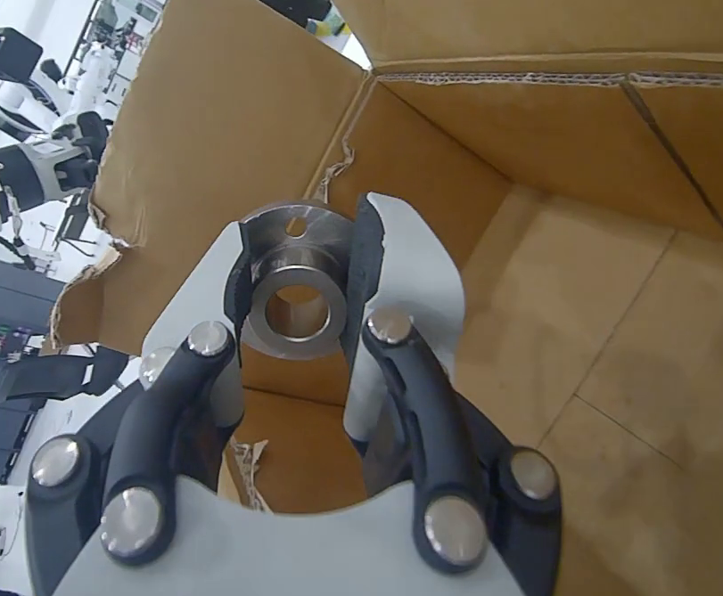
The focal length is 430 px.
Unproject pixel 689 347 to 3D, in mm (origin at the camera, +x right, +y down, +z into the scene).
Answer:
(168, 26, 240)

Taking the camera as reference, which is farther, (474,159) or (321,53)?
(474,159)

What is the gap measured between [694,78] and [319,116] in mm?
178

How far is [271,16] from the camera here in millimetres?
212

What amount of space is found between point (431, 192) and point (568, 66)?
15.4 centimetres

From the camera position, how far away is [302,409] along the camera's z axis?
322mm

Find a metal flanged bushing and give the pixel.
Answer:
(294, 314)

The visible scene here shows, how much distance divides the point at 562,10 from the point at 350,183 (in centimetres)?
15.7

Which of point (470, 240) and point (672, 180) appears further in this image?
point (470, 240)

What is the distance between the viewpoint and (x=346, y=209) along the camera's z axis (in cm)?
27.4

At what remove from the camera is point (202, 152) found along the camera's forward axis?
0.749ft

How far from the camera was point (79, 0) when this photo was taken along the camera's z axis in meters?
5.195

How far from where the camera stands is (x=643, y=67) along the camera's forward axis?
13.0cm

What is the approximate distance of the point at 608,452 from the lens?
0.257 metres

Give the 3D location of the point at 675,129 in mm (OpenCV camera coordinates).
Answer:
(110, -58, 153)

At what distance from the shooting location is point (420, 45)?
201 mm

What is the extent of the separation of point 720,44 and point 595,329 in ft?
0.635

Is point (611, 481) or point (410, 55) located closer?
point (410, 55)
